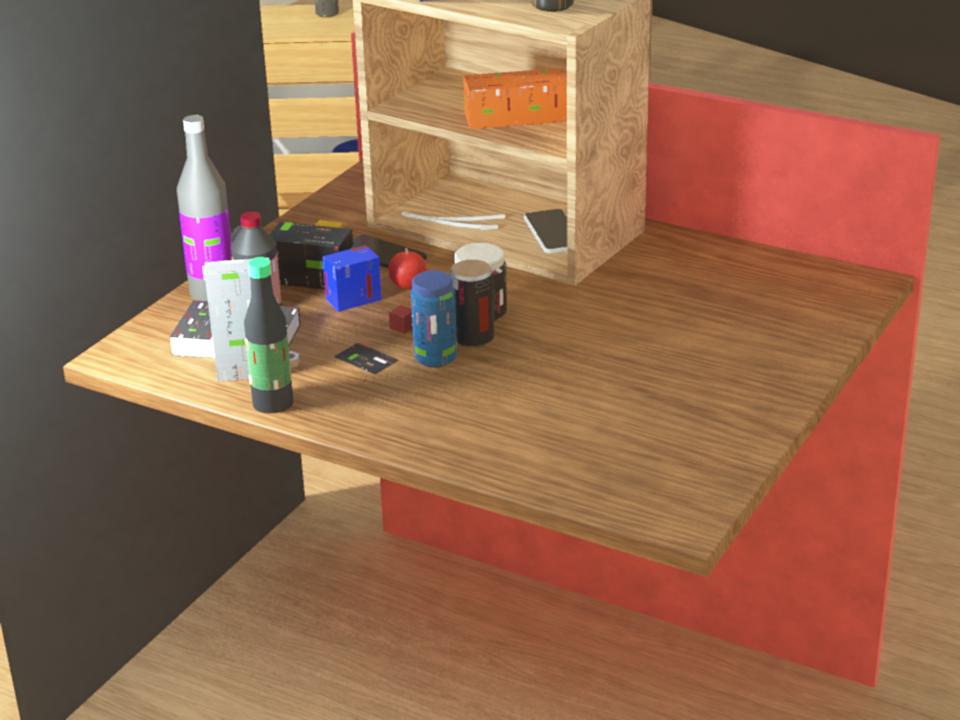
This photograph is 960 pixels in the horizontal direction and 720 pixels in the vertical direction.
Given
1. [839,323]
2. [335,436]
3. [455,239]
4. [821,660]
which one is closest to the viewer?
[335,436]

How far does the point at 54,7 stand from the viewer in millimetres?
2848

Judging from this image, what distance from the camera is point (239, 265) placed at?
2598 millimetres

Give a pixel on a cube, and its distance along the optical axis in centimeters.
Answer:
(401, 319), 276.9 centimeters

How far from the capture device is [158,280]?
325.6 centimetres

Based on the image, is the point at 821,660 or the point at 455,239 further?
the point at 821,660

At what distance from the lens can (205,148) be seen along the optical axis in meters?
2.79

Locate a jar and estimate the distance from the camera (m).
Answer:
(434, 319), 2.641 m

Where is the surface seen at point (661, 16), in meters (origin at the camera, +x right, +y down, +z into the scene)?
(0.652, -1.234, 6.435)

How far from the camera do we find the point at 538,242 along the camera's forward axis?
3005 millimetres

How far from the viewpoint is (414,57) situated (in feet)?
10.04

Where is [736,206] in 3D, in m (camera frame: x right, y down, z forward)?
(0.430, -0.258, 3.005)

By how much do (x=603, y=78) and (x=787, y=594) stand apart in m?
1.10

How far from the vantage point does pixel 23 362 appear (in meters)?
2.98

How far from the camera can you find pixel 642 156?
2.98 metres

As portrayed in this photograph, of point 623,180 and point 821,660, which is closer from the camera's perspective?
point 623,180

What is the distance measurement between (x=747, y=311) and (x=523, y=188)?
1.795 feet

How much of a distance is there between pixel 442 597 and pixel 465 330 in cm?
102.6

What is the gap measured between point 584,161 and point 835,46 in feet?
11.04
